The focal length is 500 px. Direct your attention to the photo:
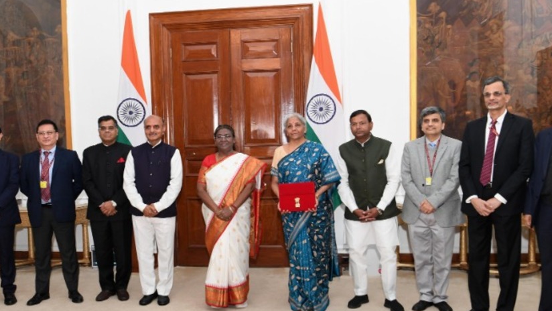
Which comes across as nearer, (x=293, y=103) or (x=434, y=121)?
(x=434, y=121)

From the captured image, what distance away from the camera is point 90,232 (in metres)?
5.32

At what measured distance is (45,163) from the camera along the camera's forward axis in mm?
3881

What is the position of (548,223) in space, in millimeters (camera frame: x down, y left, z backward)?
(404, -1614, -3019)

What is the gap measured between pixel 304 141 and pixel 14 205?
2.31m

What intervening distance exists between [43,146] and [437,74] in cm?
359

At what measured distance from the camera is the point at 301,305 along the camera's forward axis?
3.57m

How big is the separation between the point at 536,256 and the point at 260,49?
3339 millimetres

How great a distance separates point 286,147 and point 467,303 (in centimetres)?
178

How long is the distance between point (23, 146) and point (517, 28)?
5126 mm

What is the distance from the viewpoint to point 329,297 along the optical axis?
3.96 metres

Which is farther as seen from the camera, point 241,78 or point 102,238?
point 241,78

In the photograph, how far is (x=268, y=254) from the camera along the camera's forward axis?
16.5 feet

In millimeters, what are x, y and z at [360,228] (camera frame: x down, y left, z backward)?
(537, -614, -3679)

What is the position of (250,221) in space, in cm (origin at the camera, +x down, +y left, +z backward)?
(50, 20, -380)

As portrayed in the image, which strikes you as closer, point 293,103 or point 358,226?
point 358,226

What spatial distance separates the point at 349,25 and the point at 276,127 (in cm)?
121

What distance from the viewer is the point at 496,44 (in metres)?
4.84

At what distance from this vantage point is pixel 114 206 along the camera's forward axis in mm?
3837

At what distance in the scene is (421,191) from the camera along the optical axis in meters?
3.58

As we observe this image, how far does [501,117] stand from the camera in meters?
3.23
